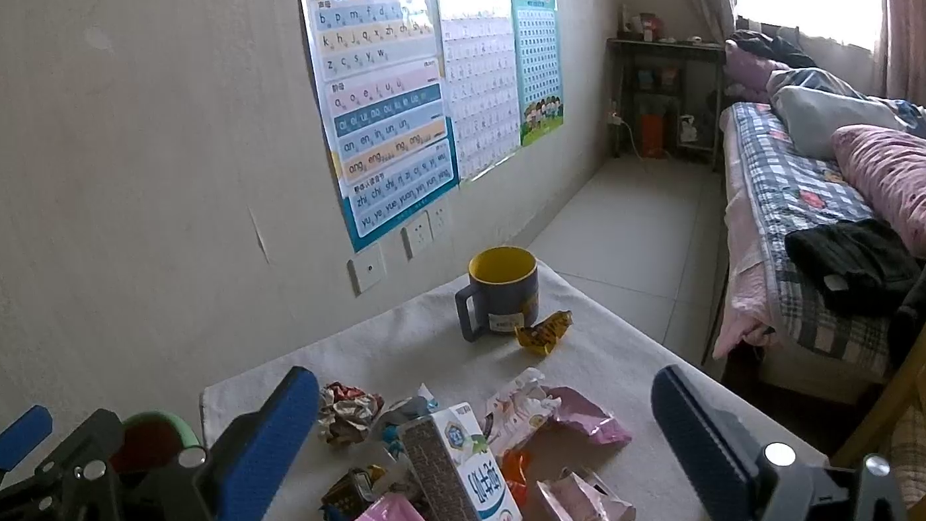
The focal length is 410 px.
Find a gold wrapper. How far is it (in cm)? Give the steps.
Position in the image: (544, 330)
Edge pixels: (521, 347), (570, 325)
Apparent span = sqrt((570 - 521)**2 + (347 - 325)**2) = 54 px
Real span ~ 6.5 cm
Distance = focal length * real span / apparent span = 410 * 6.5 / 54 = 49.4 cm
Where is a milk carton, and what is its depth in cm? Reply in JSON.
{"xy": [461, 481], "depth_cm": 24.4}
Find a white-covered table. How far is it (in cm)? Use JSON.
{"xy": [620, 369], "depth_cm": 43.3}
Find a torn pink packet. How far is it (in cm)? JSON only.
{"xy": [580, 508], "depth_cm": 27.0}
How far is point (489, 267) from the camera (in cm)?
52.1
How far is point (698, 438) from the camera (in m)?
0.078
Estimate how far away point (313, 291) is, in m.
0.753
